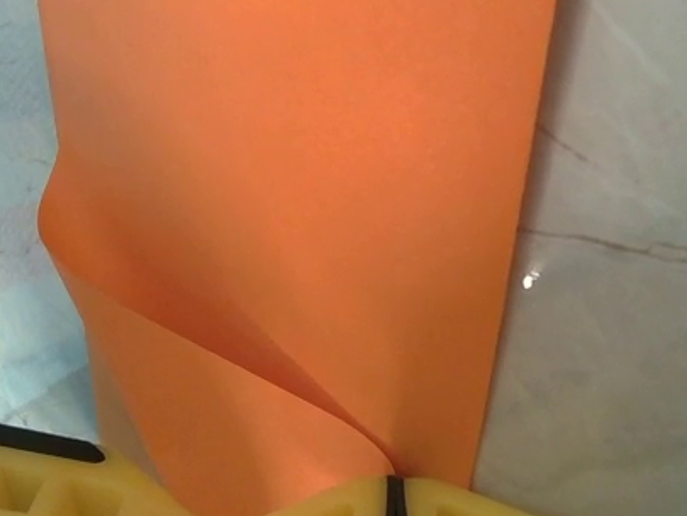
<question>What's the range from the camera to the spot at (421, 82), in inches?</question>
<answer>2.6 in</answer>
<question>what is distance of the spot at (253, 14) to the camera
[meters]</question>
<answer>0.079 m</answer>
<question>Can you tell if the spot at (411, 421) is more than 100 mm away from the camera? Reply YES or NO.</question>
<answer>NO</answer>
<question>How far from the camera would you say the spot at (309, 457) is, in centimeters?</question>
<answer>9.9 cm</answer>
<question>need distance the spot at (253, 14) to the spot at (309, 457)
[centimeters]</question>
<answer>6.2 cm</answer>
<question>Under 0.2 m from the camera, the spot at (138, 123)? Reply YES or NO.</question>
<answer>YES</answer>
